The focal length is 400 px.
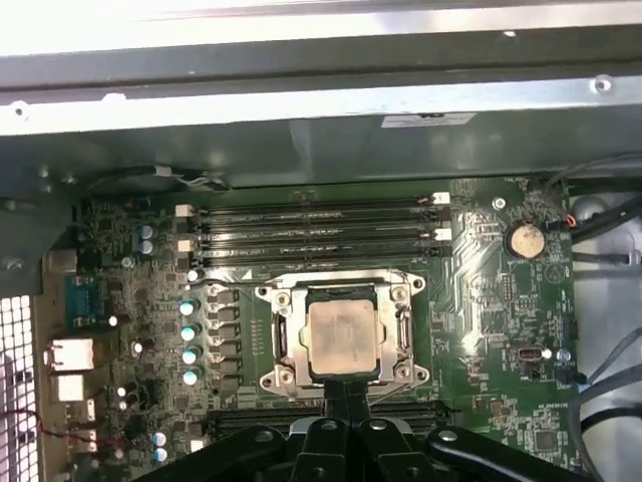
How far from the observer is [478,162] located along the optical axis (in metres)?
0.20

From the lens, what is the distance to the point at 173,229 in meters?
0.24

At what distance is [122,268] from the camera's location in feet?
0.80

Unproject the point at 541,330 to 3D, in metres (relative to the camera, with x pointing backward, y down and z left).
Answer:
(-0.241, 0.052, -0.136)

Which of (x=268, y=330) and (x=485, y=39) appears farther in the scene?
(x=268, y=330)

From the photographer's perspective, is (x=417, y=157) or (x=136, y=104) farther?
(x=417, y=157)

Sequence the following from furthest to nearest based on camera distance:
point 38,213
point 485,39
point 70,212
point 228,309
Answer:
point 228,309 > point 70,212 > point 38,213 > point 485,39

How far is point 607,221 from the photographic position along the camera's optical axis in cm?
24.8

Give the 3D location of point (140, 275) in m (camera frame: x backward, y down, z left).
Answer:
(-0.242, 0.018, 0.108)

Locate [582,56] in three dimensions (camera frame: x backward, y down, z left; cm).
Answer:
(-9.2, -4.4, -6.2)

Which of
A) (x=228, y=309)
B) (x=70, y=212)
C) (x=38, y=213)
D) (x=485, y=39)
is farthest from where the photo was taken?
(x=228, y=309)

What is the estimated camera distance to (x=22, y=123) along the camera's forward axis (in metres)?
0.09

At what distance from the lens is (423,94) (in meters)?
0.09

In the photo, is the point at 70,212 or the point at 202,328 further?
the point at 202,328

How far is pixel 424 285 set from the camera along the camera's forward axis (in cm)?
24.0

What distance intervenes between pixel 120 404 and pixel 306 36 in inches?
8.93

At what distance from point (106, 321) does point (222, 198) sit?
10.3cm

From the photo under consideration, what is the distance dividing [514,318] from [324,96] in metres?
0.20

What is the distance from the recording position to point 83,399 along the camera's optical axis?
21.6cm

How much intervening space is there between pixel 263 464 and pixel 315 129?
10.8 cm

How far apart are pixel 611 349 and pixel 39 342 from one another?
341 mm

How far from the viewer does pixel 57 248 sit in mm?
220
